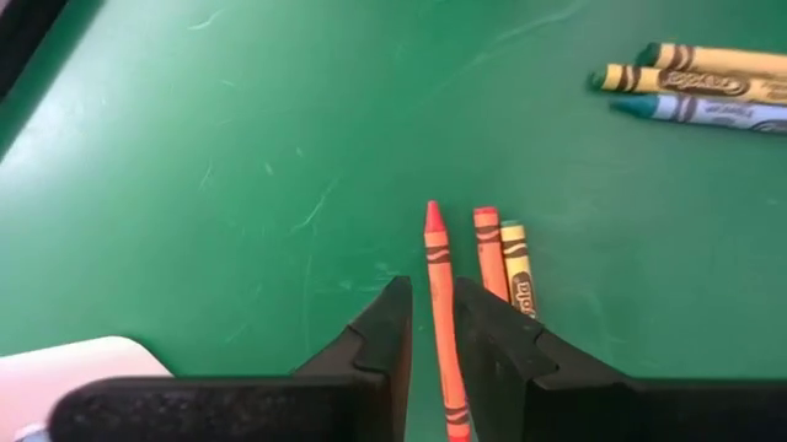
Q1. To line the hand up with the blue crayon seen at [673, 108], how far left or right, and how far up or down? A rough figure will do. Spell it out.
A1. Right: three inches, up: two inches.

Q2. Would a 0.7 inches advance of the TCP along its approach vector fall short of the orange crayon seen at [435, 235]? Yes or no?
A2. Yes.

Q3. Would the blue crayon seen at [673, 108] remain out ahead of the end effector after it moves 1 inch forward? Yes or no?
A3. Yes.

